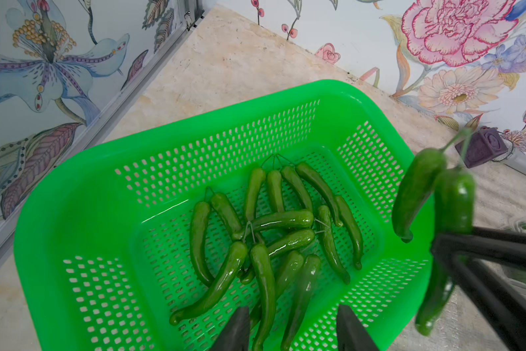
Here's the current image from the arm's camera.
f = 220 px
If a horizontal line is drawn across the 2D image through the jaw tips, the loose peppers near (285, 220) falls above it.
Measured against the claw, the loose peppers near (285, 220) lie left.
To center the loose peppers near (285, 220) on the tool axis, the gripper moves 1.2 cm left and 6.3 cm down.
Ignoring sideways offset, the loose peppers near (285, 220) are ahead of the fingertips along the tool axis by 16.9 cm.
